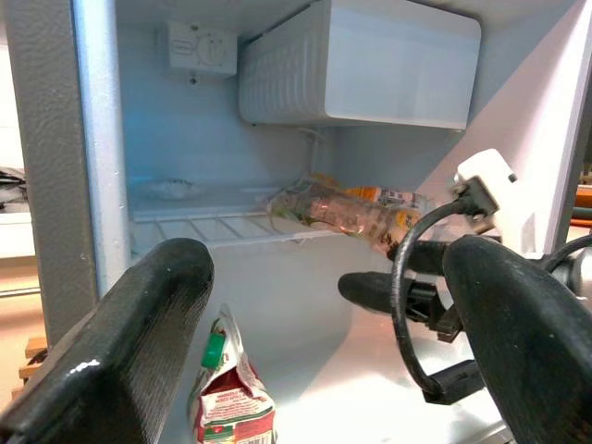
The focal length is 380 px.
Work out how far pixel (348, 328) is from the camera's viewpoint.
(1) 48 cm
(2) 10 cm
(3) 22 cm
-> 1
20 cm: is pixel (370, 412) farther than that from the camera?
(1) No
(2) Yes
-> 2
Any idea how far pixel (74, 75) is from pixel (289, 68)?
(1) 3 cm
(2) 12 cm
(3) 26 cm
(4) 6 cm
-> 3
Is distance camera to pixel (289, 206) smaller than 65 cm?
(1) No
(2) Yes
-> 2
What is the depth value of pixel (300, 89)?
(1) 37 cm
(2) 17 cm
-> 1
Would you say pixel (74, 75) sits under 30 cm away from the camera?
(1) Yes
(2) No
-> 1
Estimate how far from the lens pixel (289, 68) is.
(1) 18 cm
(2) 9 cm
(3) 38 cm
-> 3
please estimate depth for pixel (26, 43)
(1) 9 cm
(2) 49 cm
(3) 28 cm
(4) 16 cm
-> 4
